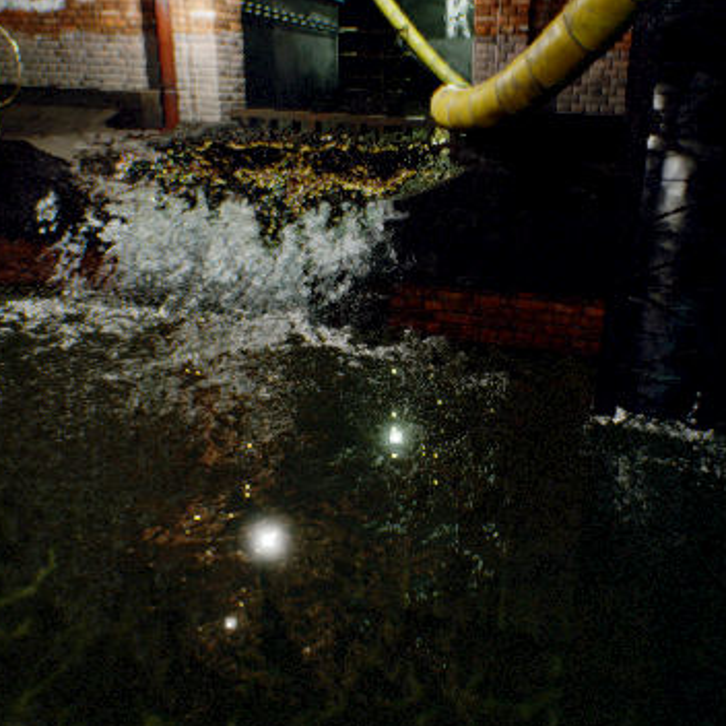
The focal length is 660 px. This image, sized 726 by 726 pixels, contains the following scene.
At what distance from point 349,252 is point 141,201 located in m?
2.05

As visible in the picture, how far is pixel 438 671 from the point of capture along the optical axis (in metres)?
6.79

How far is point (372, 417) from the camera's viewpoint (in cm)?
643

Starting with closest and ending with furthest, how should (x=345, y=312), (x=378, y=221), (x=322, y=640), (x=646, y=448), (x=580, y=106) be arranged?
(x=646, y=448)
(x=378, y=221)
(x=345, y=312)
(x=580, y=106)
(x=322, y=640)

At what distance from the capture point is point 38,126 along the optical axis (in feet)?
28.0

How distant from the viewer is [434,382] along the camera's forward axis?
605 centimetres

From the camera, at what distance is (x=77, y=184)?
21.3 feet

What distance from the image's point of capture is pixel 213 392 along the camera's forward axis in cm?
724

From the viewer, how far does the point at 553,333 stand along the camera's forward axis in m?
5.46

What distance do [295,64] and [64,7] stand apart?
3.86 metres

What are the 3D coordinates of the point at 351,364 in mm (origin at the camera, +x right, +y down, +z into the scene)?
(-71, -13, 6287)

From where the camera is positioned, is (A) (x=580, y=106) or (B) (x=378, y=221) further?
(A) (x=580, y=106)

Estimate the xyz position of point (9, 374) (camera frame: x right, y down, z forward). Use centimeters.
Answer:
(-372, 6, 786)

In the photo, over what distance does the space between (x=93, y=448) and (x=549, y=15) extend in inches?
266

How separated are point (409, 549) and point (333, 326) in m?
2.43

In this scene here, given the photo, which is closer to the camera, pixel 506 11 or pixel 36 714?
pixel 506 11

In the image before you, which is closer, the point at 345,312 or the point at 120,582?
the point at 345,312

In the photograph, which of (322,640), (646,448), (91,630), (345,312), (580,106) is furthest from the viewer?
(91,630)

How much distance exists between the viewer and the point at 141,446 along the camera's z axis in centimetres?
759

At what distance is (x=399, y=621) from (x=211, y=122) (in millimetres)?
6144

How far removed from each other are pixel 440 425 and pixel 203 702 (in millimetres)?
3521

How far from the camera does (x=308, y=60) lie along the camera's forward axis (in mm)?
11671

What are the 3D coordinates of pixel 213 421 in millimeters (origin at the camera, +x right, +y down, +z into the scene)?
(-1510, 577, 7380)
